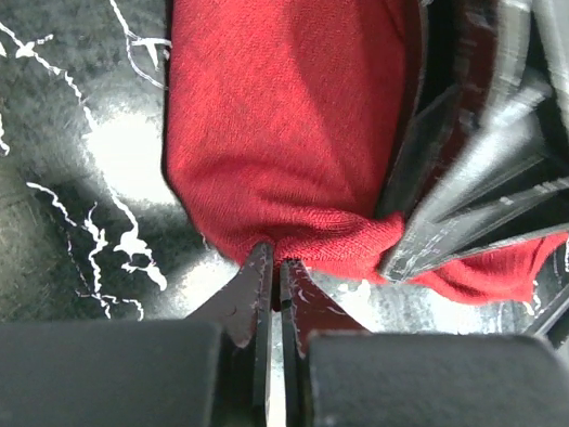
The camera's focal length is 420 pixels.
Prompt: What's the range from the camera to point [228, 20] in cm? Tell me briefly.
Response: Point [228, 20] lies at roughly 15.2cm from the camera.

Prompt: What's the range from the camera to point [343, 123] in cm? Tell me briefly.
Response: Point [343, 123] lies at roughly 17.9cm from the camera.

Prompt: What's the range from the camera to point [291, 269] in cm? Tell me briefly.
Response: Point [291, 269] lies at roughly 12.5cm from the camera.

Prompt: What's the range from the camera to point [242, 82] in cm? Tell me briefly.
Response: Point [242, 82] lies at roughly 15.8cm from the camera.

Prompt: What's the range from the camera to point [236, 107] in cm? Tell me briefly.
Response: Point [236, 107] lies at roughly 15.8cm from the camera.

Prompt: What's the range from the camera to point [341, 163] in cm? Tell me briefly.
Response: Point [341, 163] lies at roughly 18.0cm from the camera.

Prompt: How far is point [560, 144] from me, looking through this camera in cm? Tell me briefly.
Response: From where the picture was taken, point [560, 144] is about 12.9cm away.

